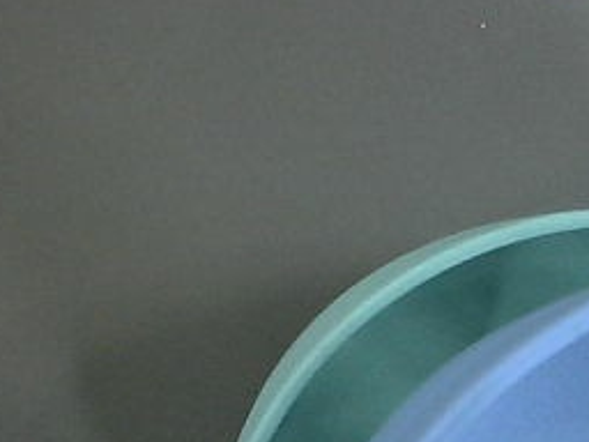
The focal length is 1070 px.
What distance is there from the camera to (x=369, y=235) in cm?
26.3

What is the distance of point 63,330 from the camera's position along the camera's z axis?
0.252 m

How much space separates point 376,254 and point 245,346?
0.039 m

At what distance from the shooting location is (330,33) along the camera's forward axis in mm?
255

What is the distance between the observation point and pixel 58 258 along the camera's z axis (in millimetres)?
249

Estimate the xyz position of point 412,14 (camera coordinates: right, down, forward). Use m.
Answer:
(0.028, -0.049, 0.258)

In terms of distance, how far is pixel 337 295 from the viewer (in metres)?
0.264

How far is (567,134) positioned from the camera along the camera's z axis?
0.885 feet

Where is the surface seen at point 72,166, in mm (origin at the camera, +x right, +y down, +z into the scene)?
(-52, -13, 247)

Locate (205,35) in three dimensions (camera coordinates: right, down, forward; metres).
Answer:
(-0.021, -0.043, 0.249)

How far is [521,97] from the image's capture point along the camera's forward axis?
0.266 meters

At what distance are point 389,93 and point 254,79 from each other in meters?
0.033

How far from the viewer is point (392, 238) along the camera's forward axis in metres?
0.265

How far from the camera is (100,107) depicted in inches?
9.68
